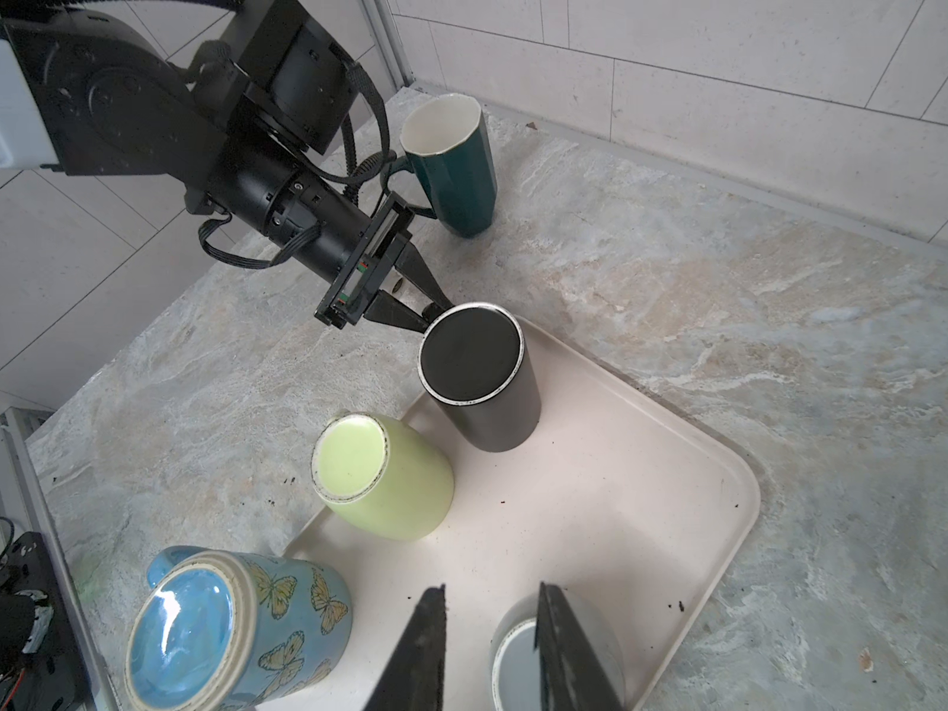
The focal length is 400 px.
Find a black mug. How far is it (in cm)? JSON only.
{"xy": [496, 398], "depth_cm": 27.2}
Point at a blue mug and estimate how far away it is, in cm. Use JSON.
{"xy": [244, 620], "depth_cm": 22.5}
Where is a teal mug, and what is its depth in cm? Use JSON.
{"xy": [449, 173], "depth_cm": 38.5}
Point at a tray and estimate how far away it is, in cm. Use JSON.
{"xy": [615, 509], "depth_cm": 30.8}
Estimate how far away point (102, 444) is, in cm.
47.1
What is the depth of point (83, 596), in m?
0.390
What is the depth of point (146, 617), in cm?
23.6
